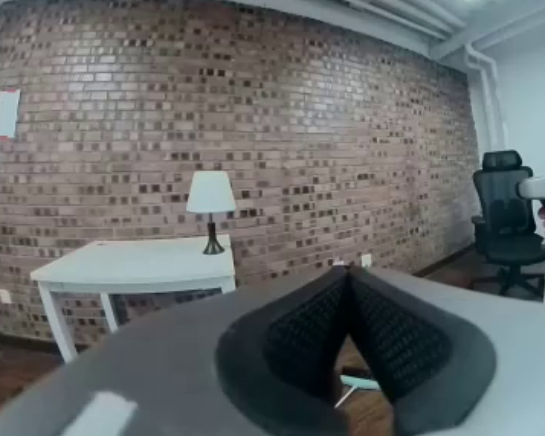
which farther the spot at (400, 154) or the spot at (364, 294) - the spot at (400, 154)
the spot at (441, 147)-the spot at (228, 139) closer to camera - the spot at (228, 139)
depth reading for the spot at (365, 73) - 1.57 m
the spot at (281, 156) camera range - 1.50 m
